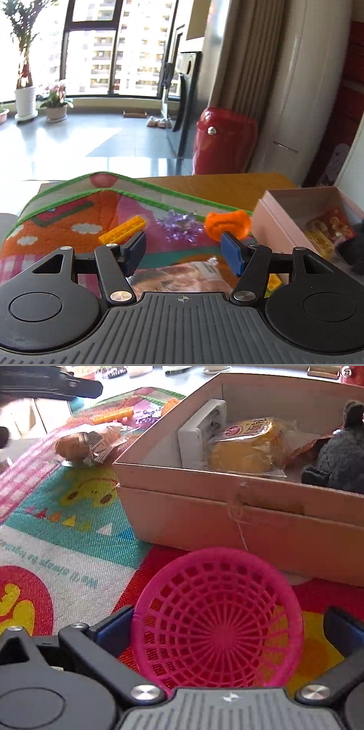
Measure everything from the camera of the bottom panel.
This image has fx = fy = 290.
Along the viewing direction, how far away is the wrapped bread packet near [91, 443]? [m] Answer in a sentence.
The distance from the camera to the wrapped bread packet near [91, 443] is 0.299 meters.
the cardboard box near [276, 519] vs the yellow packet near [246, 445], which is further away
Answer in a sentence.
In this photo, of the cardboard box near [276, 519] and the yellow packet near [246, 445], the more distant one is the yellow packet.
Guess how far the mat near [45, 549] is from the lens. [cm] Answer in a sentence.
The range from the camera to the mat near [45, 549] is 23.7 centimeters.
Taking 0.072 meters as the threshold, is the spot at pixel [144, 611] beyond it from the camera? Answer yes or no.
Yes
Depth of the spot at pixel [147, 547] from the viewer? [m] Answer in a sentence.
The distance from the camera to the spot at pixel [147, 547] is 0.214 meters.
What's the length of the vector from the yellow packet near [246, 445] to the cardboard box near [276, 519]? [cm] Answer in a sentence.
Taking depth into account, the yellow packet near [246, 445] and the cardboard box near [276, 519] are 9.2 centimeters apart.
